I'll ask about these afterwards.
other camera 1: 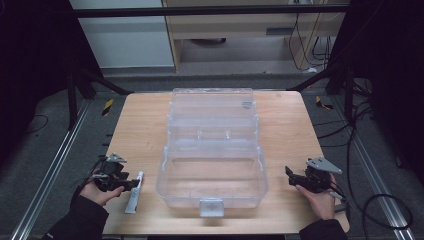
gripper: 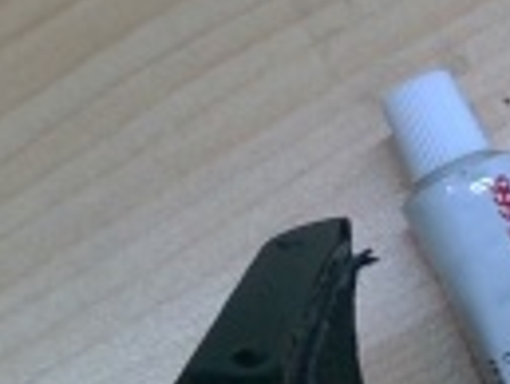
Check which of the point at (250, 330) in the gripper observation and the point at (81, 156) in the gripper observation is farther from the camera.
The point at (81, 156) in the gripper observation.
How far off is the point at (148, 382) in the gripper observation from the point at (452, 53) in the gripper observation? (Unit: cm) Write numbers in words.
Eight centimetres.
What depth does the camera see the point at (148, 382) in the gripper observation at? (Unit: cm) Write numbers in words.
Sixteen centimetres.
